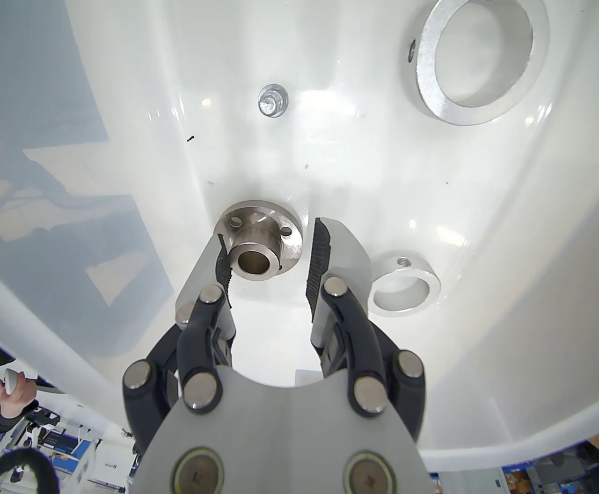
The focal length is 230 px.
Query: If this photo were printed on thin paper and viewed from the front, which side would the white tray near (468,195) be on, left or right?
Result: right
Query: To crop the bolt near (272,100) out of the photo while keeping the flanged bushing, which edge should you trim from: top or bottom?
Result: top
